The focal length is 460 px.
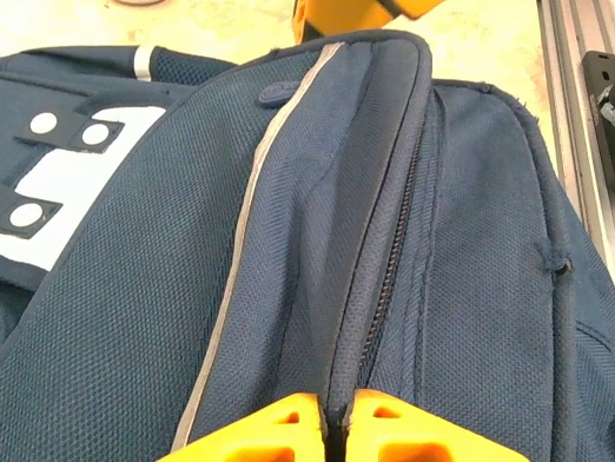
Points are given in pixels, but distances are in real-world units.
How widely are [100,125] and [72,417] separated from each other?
18.1 centimetres

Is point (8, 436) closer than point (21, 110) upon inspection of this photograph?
Yes

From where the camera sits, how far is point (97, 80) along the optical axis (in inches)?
11.58

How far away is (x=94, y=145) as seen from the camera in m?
0.258

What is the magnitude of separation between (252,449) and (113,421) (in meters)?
0.083

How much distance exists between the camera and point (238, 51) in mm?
453

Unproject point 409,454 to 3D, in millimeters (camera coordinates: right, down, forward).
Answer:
(16, 35, 70)

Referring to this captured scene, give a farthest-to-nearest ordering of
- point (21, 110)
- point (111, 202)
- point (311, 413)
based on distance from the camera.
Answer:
point (21, 110) → point (111, 202) → point (311, 413)

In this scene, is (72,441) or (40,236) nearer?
(72,441)

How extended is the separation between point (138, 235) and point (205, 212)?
0.026m

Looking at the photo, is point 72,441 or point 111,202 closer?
point 72,441

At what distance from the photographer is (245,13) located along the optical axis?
496mm

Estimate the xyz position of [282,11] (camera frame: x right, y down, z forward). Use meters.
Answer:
(-0.027, -0.234, 0.502)

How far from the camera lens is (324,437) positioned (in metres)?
0.072

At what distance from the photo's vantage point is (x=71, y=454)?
13.1cm

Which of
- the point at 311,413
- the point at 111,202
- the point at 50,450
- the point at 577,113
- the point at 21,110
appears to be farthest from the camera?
the point at 577,113

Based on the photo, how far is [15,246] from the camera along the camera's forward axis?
0.218 m

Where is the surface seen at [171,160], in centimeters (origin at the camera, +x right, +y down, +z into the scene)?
(-5.5, -2.8, 19.1)

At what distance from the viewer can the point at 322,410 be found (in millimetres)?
80

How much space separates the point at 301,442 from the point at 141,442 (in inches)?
3.27

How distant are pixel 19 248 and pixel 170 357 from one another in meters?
0.119

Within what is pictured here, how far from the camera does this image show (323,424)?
75 mm

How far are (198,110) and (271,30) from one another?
0.317 metres
